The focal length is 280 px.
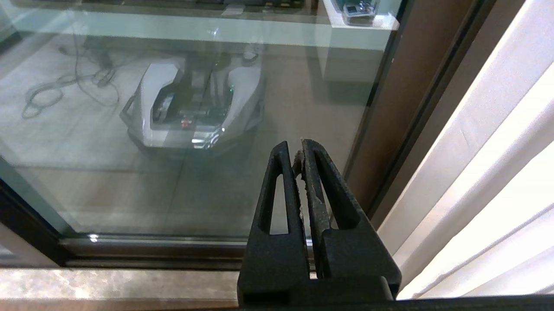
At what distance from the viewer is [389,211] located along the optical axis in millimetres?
757

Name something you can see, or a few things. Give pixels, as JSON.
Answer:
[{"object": "dark bottom track", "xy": [151, 248]}, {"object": "pale curtain", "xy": [488, 172]}]
